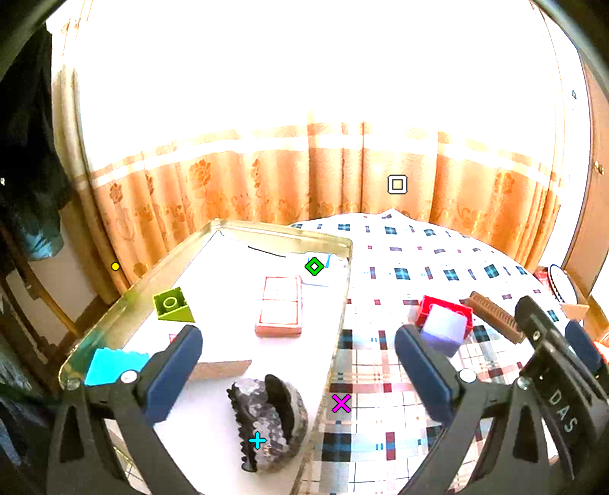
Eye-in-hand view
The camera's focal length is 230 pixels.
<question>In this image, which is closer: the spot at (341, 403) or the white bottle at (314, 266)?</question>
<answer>the spot at (341, 403)</answer>
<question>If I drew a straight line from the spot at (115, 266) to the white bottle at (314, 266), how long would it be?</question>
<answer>1.053 metres</answer>
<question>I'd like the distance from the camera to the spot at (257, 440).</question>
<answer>0.104 metres</answer>
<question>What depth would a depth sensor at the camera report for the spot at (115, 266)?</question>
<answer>0.843 metres</answer>
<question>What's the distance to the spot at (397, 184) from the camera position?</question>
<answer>0.518 metres</answer>
